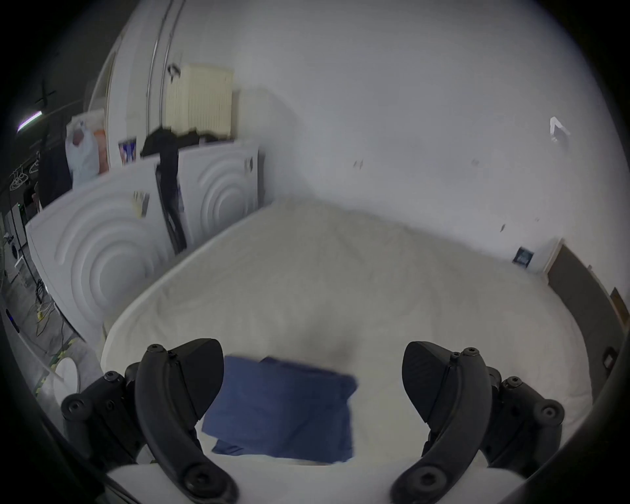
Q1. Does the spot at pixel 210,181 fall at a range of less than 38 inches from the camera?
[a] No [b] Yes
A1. [b] Yes

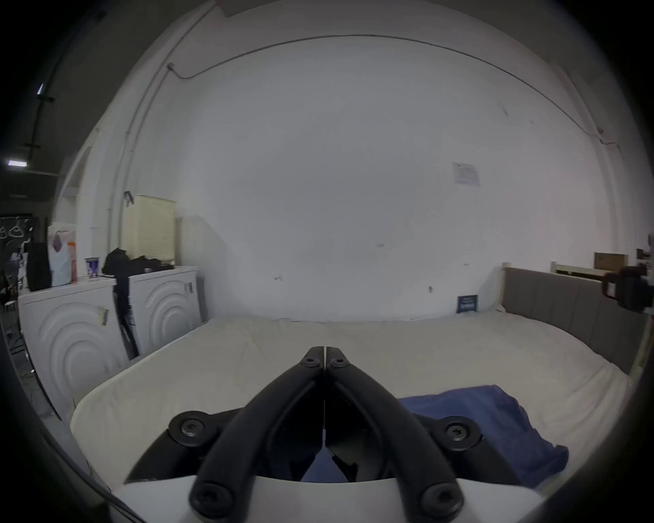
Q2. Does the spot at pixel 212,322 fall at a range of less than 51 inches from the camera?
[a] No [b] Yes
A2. [b] Yes

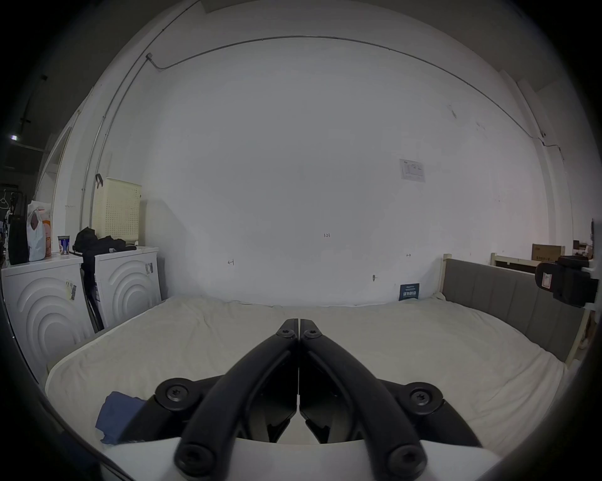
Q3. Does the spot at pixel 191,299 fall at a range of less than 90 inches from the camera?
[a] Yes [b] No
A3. [a] Yes

